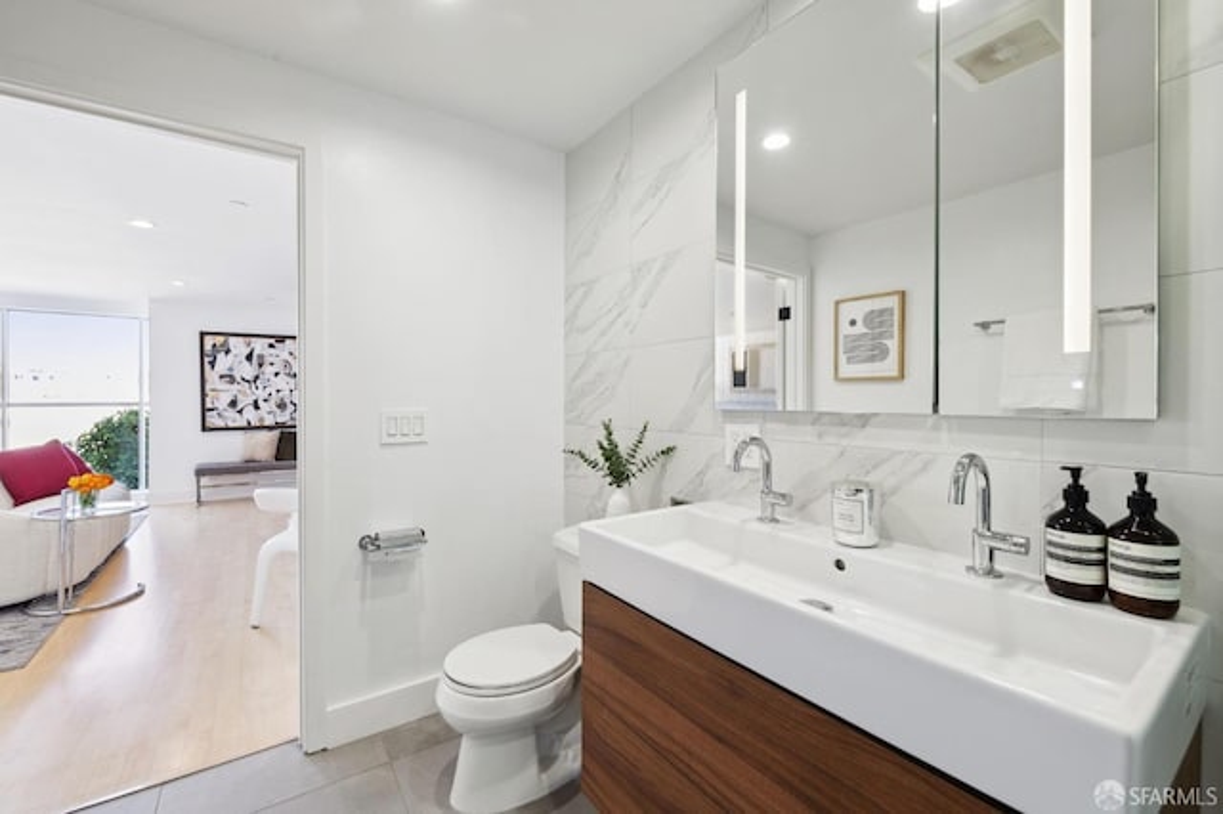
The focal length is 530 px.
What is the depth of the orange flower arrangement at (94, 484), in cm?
320.7
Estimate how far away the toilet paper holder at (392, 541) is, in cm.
195.9
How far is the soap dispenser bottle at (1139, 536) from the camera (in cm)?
79.2
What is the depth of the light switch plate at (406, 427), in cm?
202.7
